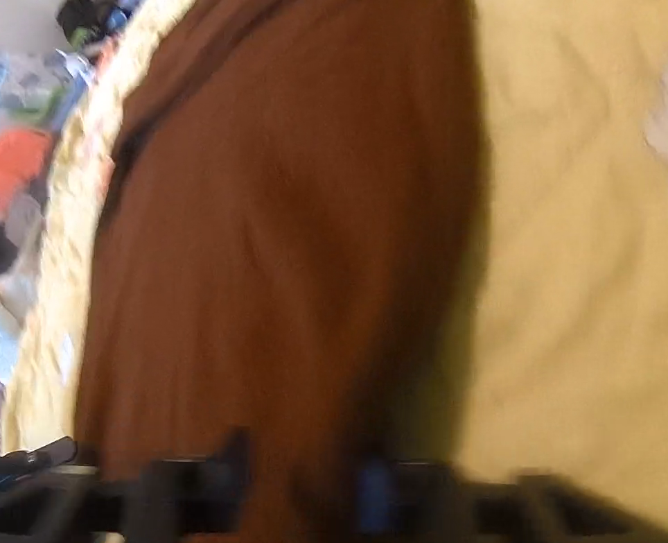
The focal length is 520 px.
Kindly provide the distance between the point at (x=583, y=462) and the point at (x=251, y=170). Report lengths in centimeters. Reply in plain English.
As the crow flies, the point at (x=583, y=462) to the point at (x=251, y=170) is 20.2 cm.
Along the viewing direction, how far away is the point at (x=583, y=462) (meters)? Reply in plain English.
The range from the camera to the point at (x=583, y=462) is 0.110 m.
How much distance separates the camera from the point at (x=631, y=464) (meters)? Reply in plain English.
The distance between the lens and the point at (x=631, y=464) is 0.100 m.
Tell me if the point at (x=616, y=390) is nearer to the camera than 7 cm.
no
